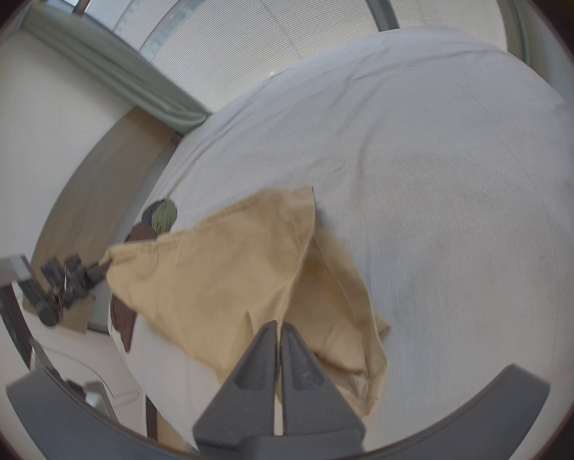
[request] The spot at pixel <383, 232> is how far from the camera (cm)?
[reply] 15.3 cm from the camera.
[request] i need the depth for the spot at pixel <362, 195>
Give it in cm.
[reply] About 18.2 cm from the camera.
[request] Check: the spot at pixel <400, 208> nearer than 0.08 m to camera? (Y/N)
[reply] N
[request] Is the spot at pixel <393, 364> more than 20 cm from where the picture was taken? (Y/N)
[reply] N
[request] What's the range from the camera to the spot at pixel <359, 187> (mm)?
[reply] It's roughly 188 mm from the lens.
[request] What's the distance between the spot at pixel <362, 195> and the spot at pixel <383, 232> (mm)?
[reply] I'd say 51 mm.
